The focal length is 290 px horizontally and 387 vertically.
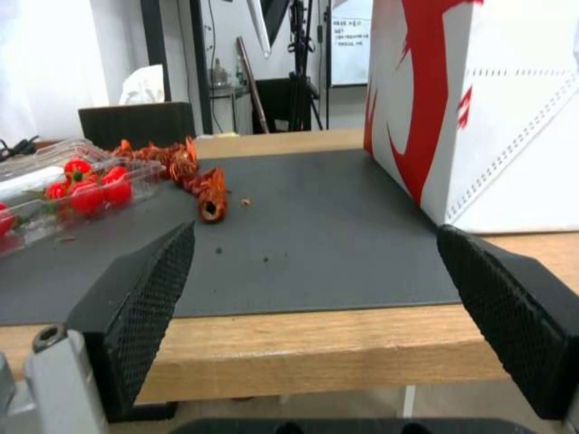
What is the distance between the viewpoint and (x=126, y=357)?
75 mm

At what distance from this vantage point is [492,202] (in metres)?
0.23

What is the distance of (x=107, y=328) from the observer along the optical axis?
0.07m

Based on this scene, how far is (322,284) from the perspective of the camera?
0.20 m

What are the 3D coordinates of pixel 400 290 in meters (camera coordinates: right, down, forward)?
(0.072, 0.036, 0.191)

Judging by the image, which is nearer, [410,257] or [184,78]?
[410,257]

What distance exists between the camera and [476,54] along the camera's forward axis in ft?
0.65

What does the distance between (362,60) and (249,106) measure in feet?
3.37

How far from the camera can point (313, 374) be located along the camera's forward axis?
0.15 meters

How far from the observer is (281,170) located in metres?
0.45

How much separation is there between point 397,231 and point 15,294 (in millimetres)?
313

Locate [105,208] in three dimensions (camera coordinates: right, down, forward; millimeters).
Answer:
(-218, -8, 342)

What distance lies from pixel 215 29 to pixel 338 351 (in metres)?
2.85

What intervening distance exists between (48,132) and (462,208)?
0.93m

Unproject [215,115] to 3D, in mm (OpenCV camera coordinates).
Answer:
(-478, -488, 1857)

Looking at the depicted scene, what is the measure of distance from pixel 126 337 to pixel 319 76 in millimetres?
2640

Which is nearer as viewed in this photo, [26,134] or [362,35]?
[26,134]

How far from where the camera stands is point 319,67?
2.50 metres

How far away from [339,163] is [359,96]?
2.44 meters

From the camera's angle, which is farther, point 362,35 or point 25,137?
point 362,35

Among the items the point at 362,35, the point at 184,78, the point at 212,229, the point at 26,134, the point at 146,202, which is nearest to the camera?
the point at 212,229

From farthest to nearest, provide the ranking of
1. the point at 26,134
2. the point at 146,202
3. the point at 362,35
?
the point at 362,35 → the point at 26,134 → the point at 146,202

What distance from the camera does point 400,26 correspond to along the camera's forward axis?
0.29 m
